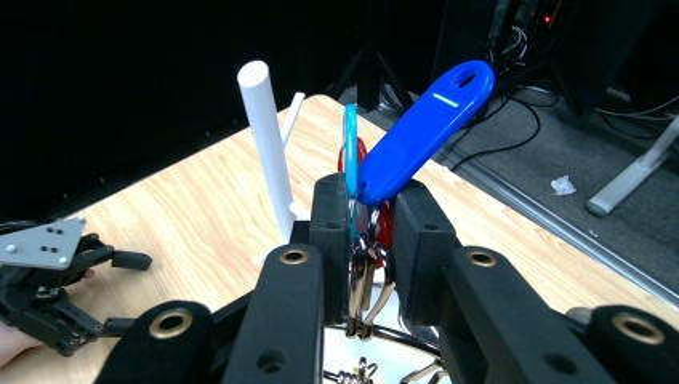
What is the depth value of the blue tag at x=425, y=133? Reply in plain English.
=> About 9.0 centimetres from the camera.
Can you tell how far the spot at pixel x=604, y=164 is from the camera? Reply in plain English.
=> Roughly 139.2 centimetres from the viewpoint.
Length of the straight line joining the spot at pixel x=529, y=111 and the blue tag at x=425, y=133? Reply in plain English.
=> They're about 183.2 centimetres apart.
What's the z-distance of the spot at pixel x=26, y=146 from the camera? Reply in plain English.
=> Estimated at 100.6 centimetres.
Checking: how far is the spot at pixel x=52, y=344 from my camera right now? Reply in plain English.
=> It's 30.0 centimetres away.
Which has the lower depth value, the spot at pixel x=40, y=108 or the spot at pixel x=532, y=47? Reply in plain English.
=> The spot at pixel x=40, y=108, it seems.
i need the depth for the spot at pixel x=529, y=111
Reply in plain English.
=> It's about 165.1 centimetres away.
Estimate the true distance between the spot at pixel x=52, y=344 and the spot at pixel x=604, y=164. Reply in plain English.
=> roughly 173.1 centimetres
